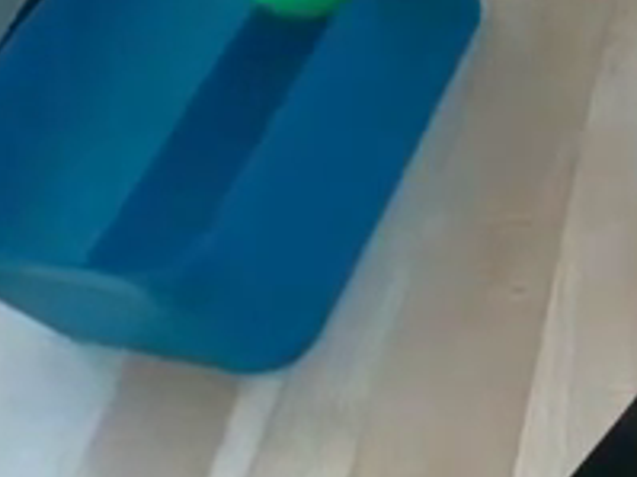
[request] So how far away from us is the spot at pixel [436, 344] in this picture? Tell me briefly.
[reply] Roughly 306 mm.
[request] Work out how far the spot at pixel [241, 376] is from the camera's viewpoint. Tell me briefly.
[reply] I'd say 334 mm.
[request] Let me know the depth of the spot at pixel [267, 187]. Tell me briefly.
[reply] I'd say 295 mm.
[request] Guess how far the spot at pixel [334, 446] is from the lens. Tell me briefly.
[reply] The depth is 301 mm.
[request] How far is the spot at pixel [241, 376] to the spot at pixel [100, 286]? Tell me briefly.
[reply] Just about 62 mm.
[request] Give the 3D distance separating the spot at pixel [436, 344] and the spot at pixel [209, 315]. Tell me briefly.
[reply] Looks like 64 mm.
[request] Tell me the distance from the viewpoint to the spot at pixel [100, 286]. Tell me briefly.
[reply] The camera is 290 mm from the spot at pixel [100, 286].
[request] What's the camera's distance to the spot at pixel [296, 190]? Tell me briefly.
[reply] Estimated at 306 mm.
